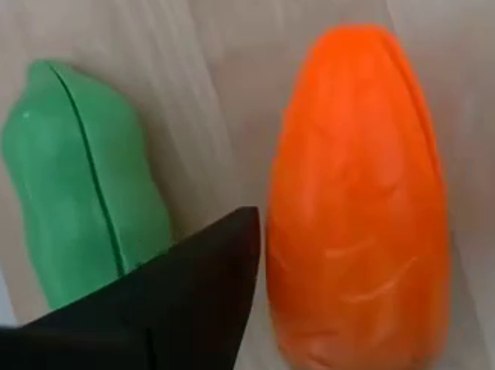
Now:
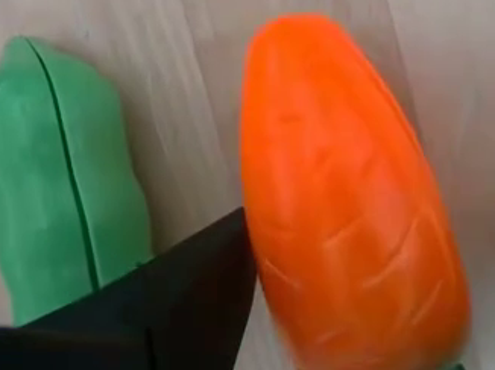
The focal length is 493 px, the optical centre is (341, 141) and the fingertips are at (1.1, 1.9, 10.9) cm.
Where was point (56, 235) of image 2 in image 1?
[87, 243]
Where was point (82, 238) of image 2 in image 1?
[110, 243]
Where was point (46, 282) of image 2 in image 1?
[80, 284]
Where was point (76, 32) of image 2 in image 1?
[91, 51]
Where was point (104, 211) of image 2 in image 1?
[129, 217]
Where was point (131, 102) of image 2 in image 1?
[147, 114]
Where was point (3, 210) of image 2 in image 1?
[38, 220]
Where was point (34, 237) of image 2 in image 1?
[67, 245]
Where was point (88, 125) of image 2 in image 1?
[110, 139]
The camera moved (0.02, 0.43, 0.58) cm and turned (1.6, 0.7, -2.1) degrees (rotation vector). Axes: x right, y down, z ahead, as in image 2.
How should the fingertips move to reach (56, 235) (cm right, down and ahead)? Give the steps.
Match in image 1: (87, 243)
Lens distortion: small
With the camera's turn undone = (87, 243) rotated by (-1.6, -0.7, 2.1) degrees = (74, 249)
Shift in x = 74 - 56 = 18 px
Pixels from centre = 74 - 341 = -267 px
Depth = (focal length × move right - pixels from centre × move ahead) / shift = (493 × 0.02 - (-267) × 0.58) / 18 = (9.86 - (-154.86)) / 18 = 164.72 / 18 = 9.2 cm
Right of the camera = (x - centre x) × depth / focal length = (56 - 341) × 9.2 / 493 = -5.3 cm
Down from the camera = (y - centre y) × depth / focal length = (235 - 141) × 9.2 / 493 = 1.8 cm
From the fingertips = (right, down, depth) - fingertips = (-5.3, 1.8, 9.2) - (1.1, 1.9, 10.9) = (-6.4, -0.1, -1.7) cm
Would closing now pinch that exact spot? no
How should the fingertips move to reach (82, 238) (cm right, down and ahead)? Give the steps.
Match in image 1: (110, 243)
Lens distortion: small
With the camera's turn undone = (110, 243) rotated by (-1.6, -0.7, 2.1) degrees = (97, 249)
Shift in x = 97 - 82 = 15 px
Pixels from centre = 97 - 341 = -244 px
Depth = (focal length × move right - pixels from centre × move ahead) / shift = (493 × 0.02 - (-244) × 0.58) / 15 = (9.86 - (-141.52)) / 15 = 151.38 / 15 = 10.1 cm
Right of the camera = (x - centre x) × depth / focal length = (82 - 341) × 10.1 / 493 = -5.3 cm
Down from the camera = (y - centre y) × depth / focal length = (238 - 141) × 10.1 / 493 = 2.0 cm
From the fingertips = (right, down, depth) - fingertips = (-5.3, 2.0, 10.1) - (1.1, 1.9, 10.9) = (-6.4, 0.1, -0.8) cm
Would closing now pinch that exact spot? no
